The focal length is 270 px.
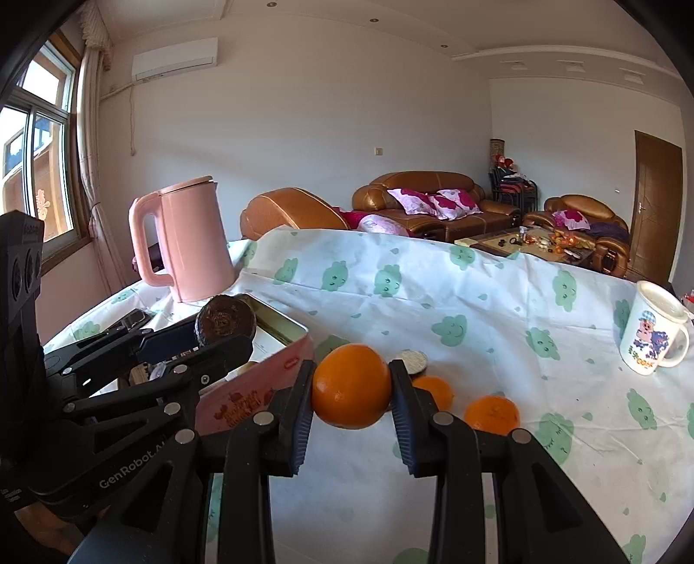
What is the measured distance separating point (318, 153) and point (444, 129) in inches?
77.34

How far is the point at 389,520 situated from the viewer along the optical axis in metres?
0.13

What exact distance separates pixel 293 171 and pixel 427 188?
4.915 feet

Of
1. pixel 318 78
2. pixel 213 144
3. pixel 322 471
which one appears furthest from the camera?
pixel 318 78

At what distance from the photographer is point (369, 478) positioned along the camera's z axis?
16.0cm

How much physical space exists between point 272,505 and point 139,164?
2.60 meters

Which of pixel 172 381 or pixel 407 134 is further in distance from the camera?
pixel 407 134

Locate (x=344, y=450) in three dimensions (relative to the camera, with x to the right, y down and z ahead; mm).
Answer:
(-4, 117, 183)

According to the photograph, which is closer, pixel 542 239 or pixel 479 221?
pixel 542 239

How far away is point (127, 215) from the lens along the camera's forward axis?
1587mm

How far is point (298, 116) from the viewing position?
6.925 feet

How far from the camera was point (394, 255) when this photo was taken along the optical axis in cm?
42.4

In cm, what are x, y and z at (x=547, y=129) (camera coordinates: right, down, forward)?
(302.9, -259.9, 261.0)

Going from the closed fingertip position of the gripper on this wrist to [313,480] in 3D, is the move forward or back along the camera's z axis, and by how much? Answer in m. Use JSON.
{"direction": "forward", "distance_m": 0.030}

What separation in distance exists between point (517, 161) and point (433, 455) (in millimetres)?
4845

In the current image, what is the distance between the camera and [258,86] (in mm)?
1795

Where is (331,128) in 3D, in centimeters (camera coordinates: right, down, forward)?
(-19.4, -174.2, 232.3)

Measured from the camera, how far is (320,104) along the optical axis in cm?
216.0

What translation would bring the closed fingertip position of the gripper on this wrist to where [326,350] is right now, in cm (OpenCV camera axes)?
(-2.7, 2.0, 15.9)

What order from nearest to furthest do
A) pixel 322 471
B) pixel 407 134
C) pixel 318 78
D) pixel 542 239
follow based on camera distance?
pixel 322 471 → pixel 542 239 → pixel 318 78 → pixel 407 134

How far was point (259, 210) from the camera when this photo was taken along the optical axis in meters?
1.53

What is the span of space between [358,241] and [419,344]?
0.792 ft

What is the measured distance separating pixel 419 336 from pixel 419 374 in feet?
0.29

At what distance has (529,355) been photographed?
246 millimetres

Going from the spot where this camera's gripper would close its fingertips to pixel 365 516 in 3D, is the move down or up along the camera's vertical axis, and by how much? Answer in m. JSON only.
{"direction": "down", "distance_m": 0.107}

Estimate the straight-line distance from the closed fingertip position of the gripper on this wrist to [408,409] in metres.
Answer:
0.05
